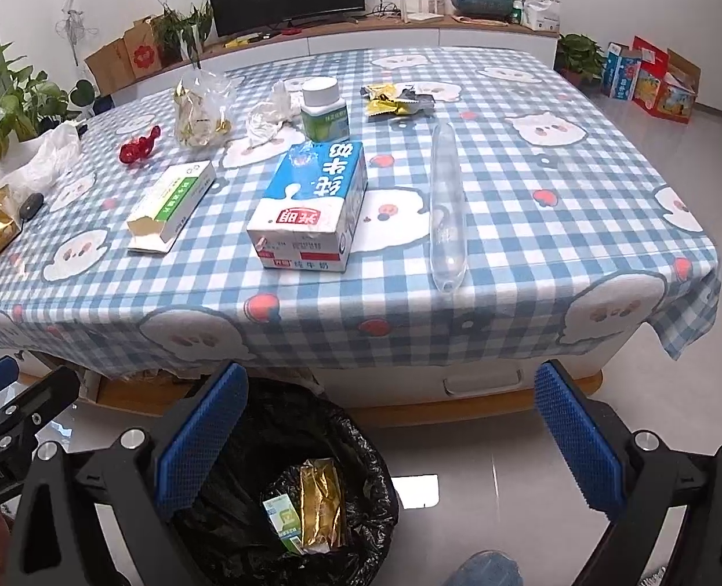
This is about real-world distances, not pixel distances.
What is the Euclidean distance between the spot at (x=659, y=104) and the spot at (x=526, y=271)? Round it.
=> 207 centimetres
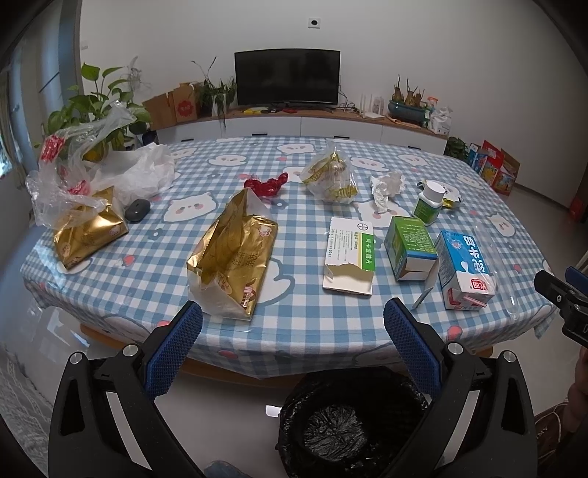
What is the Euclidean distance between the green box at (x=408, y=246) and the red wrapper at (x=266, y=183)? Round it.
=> 26 centimetres
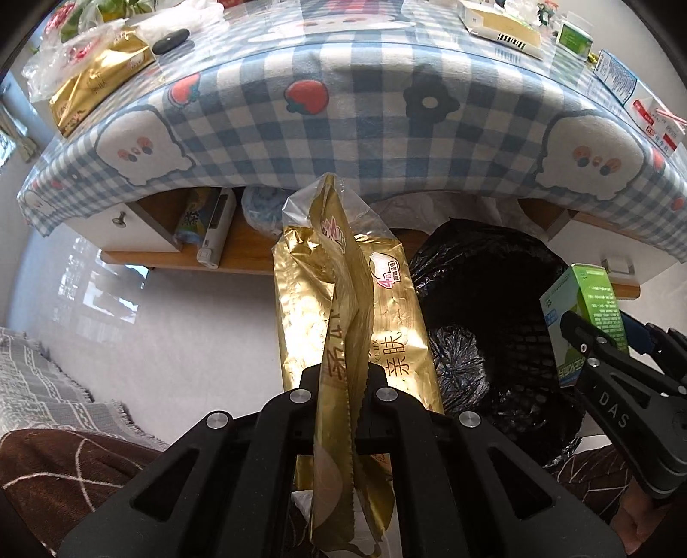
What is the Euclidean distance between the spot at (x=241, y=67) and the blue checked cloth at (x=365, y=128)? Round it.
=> 8 centimetres
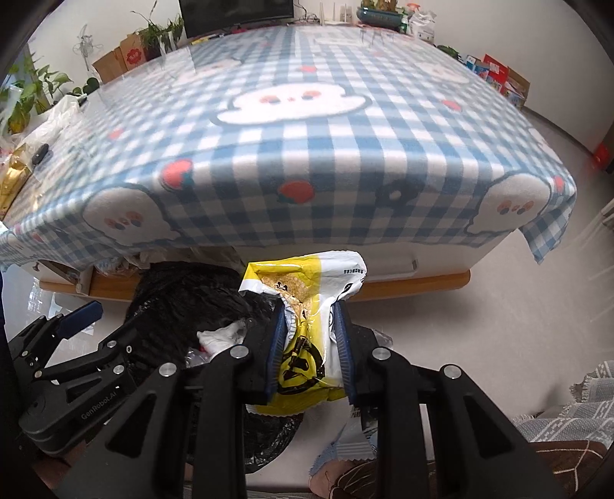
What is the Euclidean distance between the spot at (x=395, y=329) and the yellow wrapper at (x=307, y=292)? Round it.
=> 48 centimetres
